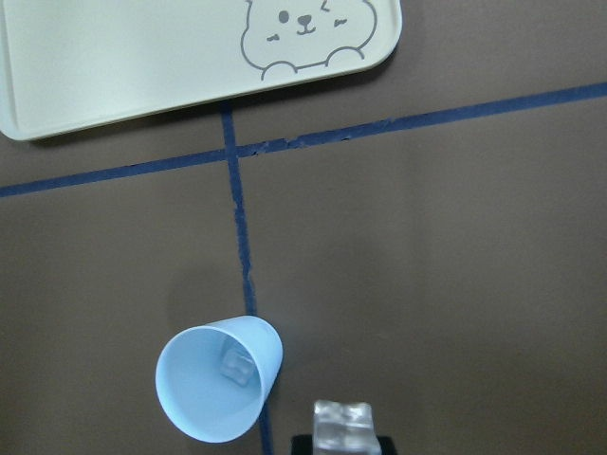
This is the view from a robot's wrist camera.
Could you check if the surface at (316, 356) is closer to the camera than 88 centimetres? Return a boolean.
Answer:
true
